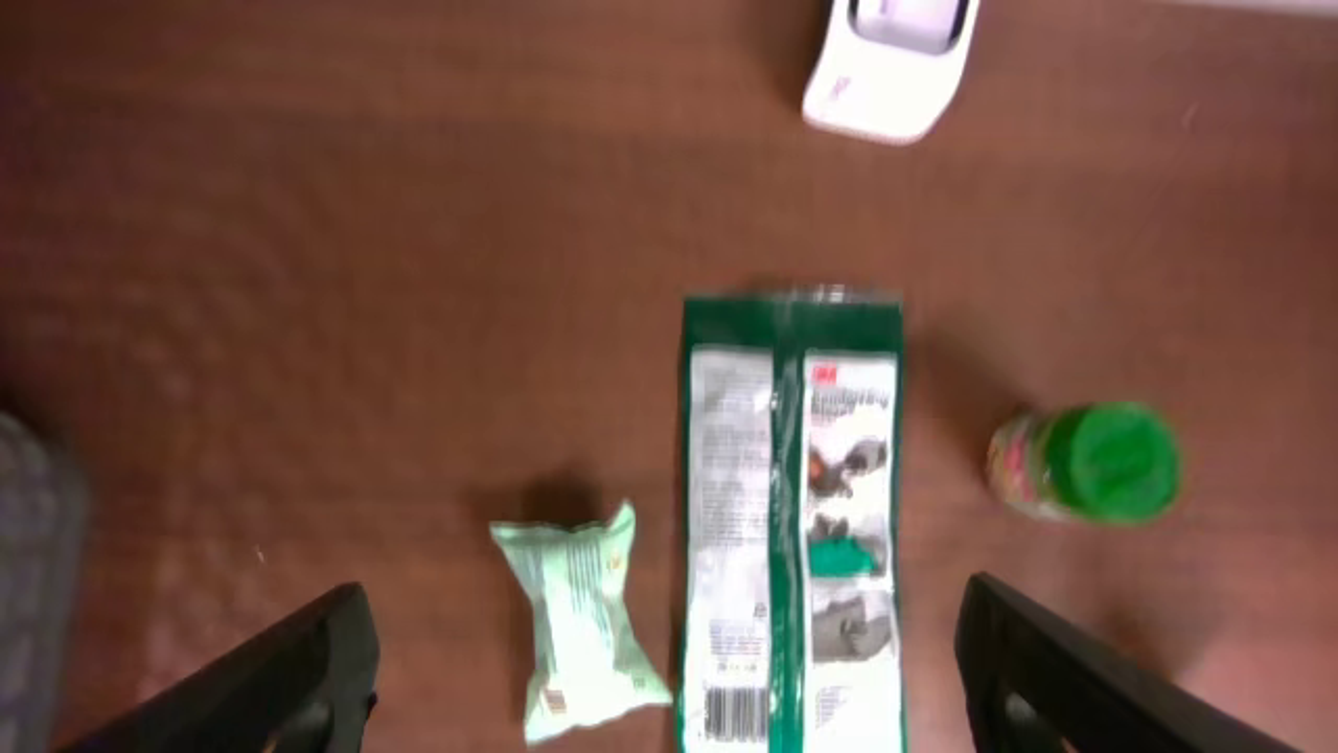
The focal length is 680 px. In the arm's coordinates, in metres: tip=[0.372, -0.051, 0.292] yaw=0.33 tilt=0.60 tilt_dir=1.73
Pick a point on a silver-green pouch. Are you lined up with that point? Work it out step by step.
Silver-green pouch: at (596, 680)
Spot straight below the gripper: (605, 503)
Gap right in the picture ≈ -0.003 m
Gap up in the picture ≈ -0.091 m
Picture right, in the arm's axes = (cos(yaw), sin(yaw)) = (cos(0.33), sin(0.33)) = (0.946, 0.324)
Picture up, in the arm's axes = (-sin(yaw), cos(yaw)) = (-0.324, 0.946)
Move = gap right × picture right + gap up × picture up = -0.003 × (0.946, 0.324) + (-0.091) × (-0.324, 0.946) = (0.027, -0.087) m
Target = tip + move = (0.372, -0.051) + (0.027, -0.087) = (0.399, -0.138) m
Distance to move = √(0.027² + (-0.087)²) = 0.091 m
Lined up (within 0.02 m)? 0.091 ≥ 0.02, so no
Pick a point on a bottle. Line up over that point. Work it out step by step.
Bottle: at (1083, 461)
Spot straight below the gripper: (605, 503)
Gap right in the picture ≈ 0.256 m
Gap up in the picture ≈ 0.029 m
Picture right, in the arm's axes = (cos(yaw), sin(yaw)) = (cos(0.33), sin(0.33)) = (0.946, 0.324)
Picture up, in the arm's axes = (-sin(yaw), cos(yaw)) = (-0.324, 0.946)
Move = gap right × picture right + gap up × picture up = 0.256 × (0.946, 0.324) + 0.029 × (-0.324, 0.946) = (0.233, 0.110) m
Target = tip + move = (0.372, -0.051) + (0.233, 0.110) = (0.605, 0.059) m
Distance to move = √(0.233² + 0.110²) = 0.258 m
Lined up to begin with (within 0.02 m)? 0.258 ≥ 0.02, so no
